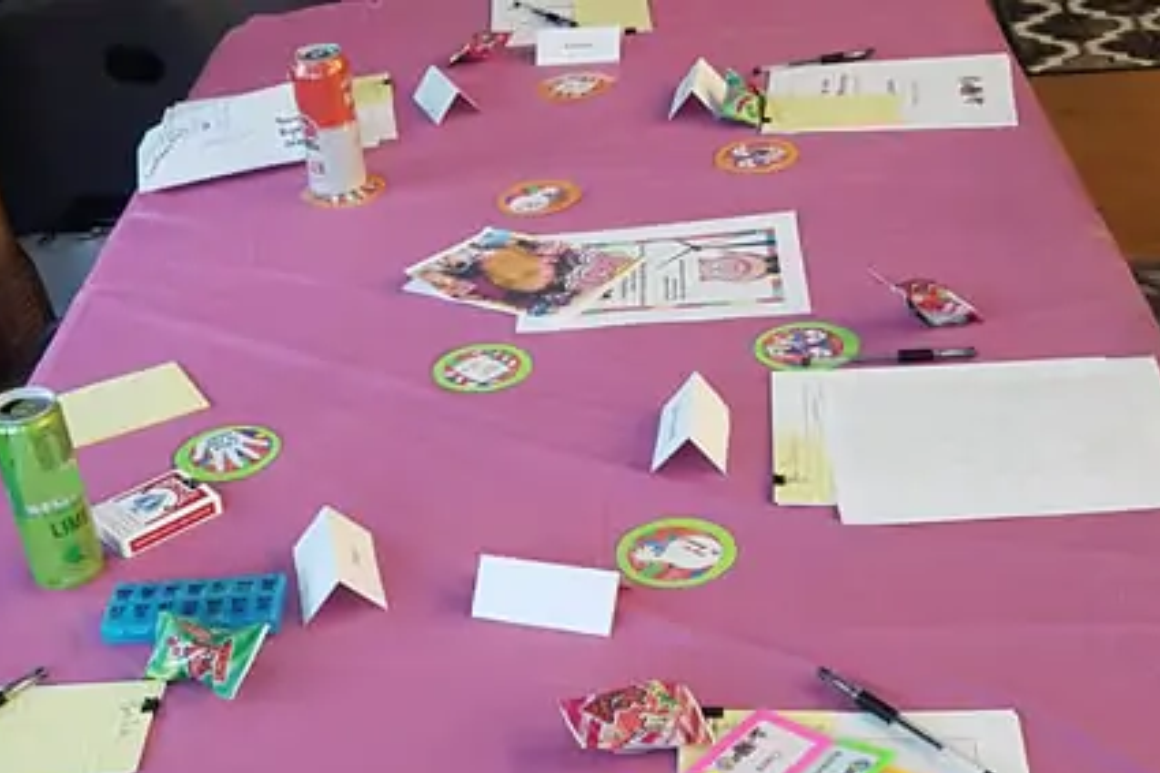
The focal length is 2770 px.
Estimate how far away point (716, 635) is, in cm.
194.7
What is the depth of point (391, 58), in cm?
299.4
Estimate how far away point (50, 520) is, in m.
2.03
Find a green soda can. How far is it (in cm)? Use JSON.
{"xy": [45, 487], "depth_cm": 200.9}
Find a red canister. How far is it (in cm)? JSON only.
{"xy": [328, 121], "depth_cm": 257.0}
